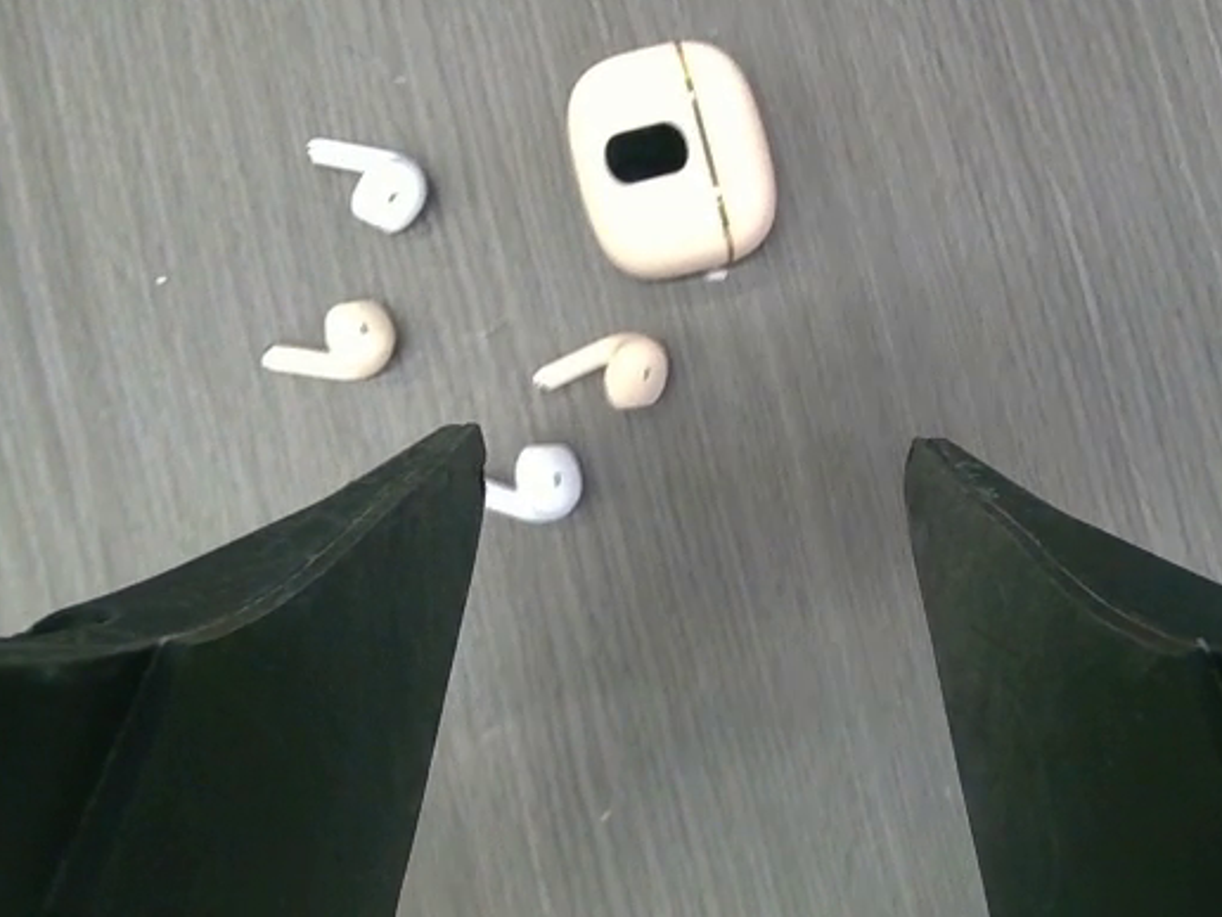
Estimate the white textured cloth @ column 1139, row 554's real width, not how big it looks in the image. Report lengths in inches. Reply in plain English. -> I don't see any white textured cloth in this image.
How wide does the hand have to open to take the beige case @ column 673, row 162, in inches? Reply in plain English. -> 1.7 in or so.
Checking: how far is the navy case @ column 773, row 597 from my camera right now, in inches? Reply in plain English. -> I can't see the navy case here.
